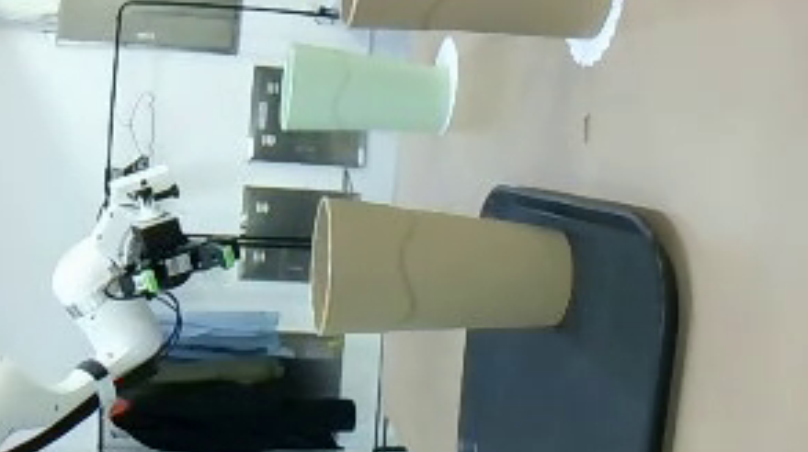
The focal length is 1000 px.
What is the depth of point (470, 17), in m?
0.570
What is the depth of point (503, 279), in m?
0.613
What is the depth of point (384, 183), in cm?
437.3
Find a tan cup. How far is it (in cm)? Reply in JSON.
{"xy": [395, 265], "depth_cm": 58.8}
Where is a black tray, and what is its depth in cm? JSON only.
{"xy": [561, 403], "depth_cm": 63.7}
